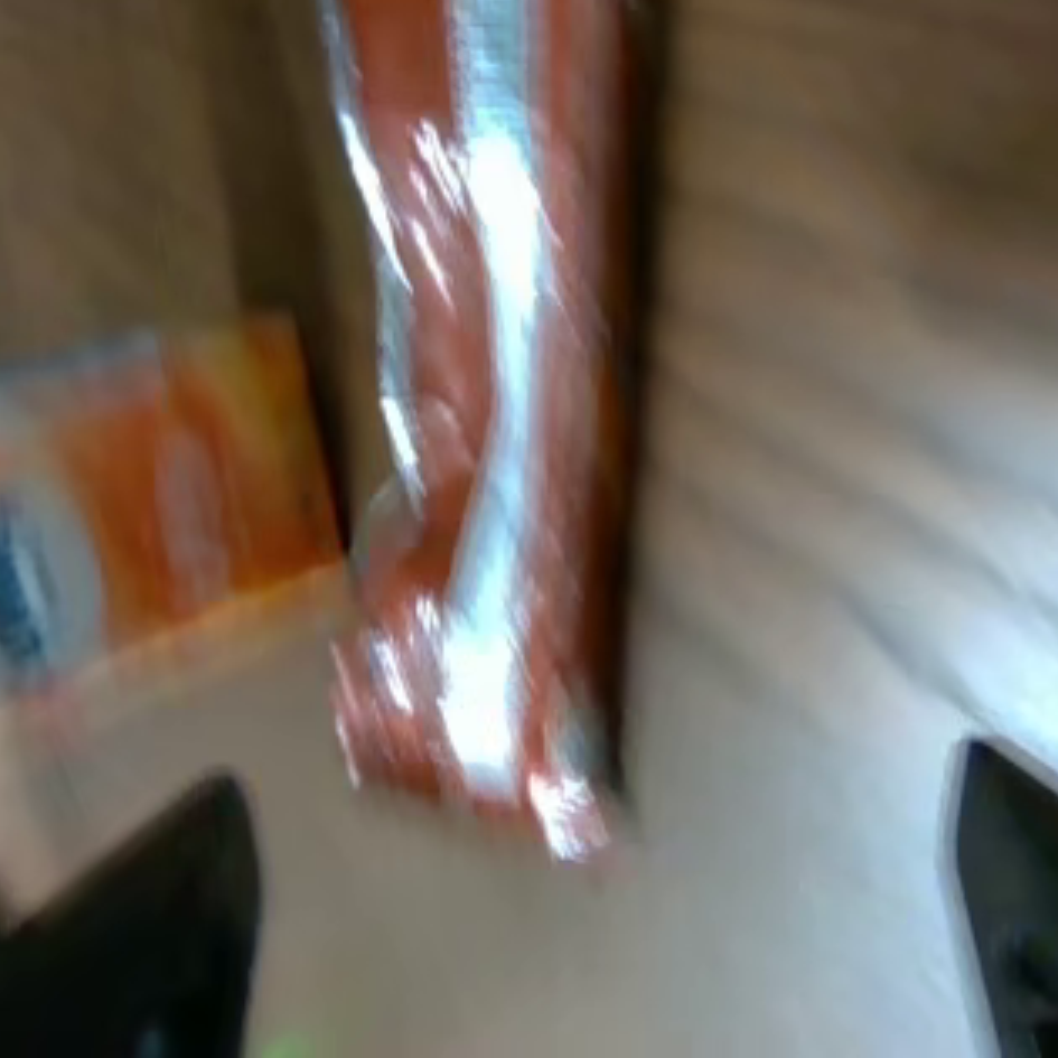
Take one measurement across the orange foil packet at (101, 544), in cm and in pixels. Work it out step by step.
Real span ≈ 5.0 cm
Opposite edges: (62, 356), (124, 648)
Span in pixels = sqrt((124 - 62)^2 + (648 - 356)^2) = 299 px
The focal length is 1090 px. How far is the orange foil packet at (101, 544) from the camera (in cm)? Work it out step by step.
Distance = focal length * real span / span in pixels = 1090 * 5.0 / 299 = 18.2 cm
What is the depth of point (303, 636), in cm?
24.2
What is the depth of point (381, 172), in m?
0.143
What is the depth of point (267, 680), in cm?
26.0
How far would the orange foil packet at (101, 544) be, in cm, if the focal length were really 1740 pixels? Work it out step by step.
Distance = focal length * real span / span in pixels = 1740 * 5.0 / 299 = 29.1 cm
